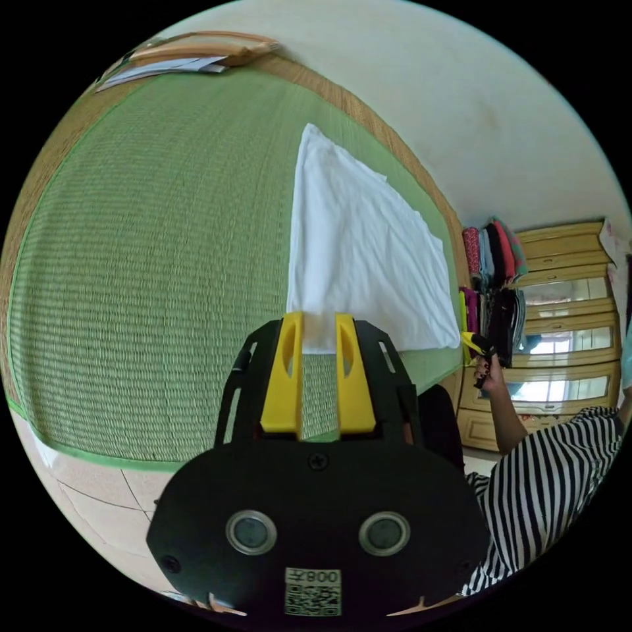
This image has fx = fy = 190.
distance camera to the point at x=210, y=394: 14.9 centimetres
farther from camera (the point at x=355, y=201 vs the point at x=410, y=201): the point at x=410, y=201
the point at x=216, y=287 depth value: 16.3 centimetres
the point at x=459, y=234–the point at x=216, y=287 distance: 145.4 centimetres
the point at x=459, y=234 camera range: 96.9 centimetres
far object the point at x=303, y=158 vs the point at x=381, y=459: the point at x=303, y=158
